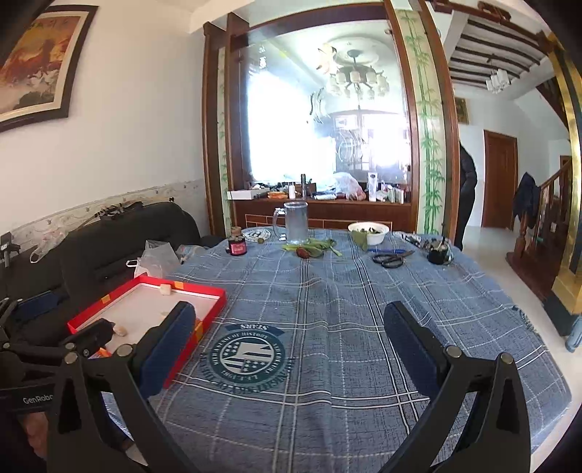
**Question:** In the actual world, the round cloth emblem at (247, 355) is how far from the surface at (328, 401)? Answer in centimeters.
**Answer:** 14.6 centimetres

**Question:** Need depth of the round cloth emblem at (247, 355) from the camera. Answer in centimeters.
**Answer:** 30.4 centimetres

**Question:** ok so the surface at (328, 401) and the surface at (151, 207), which one is further away from the camera in this shot
**Answer:** The surface at (151, 207)

**Question:** Depth-wise, which is further back, the surface at (404, 171) or the surface at (203, 382)?
**Answer:** The surface at (404, 171)

**Question:** What distance is the surface at (430, 85) from the camera at? Answer in centimeters.
**Answer:** 88.6 centimetres

